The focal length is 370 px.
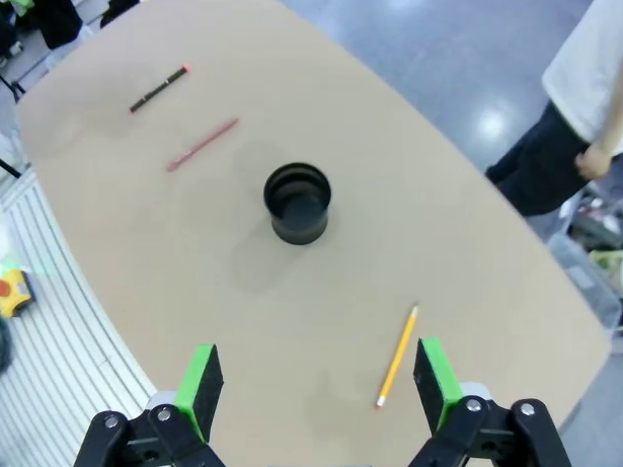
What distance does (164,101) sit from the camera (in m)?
0.60

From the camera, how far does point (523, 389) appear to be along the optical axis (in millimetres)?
465

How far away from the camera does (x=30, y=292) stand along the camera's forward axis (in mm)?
636

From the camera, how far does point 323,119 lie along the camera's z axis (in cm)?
58.5

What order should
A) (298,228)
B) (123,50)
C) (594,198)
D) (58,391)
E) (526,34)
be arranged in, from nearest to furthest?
(298,228) → (58,391) → (123,50) → (594,198) → (526,34)

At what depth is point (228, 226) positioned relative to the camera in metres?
0.54

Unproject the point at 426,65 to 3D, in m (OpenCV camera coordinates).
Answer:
(0.612, -0.901, 1.766)

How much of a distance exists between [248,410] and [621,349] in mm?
964

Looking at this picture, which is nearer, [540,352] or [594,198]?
[540,352]

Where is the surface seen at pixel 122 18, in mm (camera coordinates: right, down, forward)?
(-436, -500, 671)

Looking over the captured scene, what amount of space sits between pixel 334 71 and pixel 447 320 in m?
0.46

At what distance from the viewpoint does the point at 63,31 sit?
134.4 centimetres

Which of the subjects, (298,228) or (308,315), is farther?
(308,315)

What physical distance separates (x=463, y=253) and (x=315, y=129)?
30.3 centimetres

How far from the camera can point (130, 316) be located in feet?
1.63

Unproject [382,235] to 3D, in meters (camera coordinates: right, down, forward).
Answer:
(0.103, 0.003, 0.532)

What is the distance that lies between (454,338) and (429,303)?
65mm

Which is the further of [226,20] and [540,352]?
[226,20]

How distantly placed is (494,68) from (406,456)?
6.724 feet

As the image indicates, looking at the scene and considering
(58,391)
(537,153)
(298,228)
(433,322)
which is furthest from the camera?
(537,153)

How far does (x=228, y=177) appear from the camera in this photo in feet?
1.83

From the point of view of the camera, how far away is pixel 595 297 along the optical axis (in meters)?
1.35

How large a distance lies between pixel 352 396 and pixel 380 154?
0.36 metres
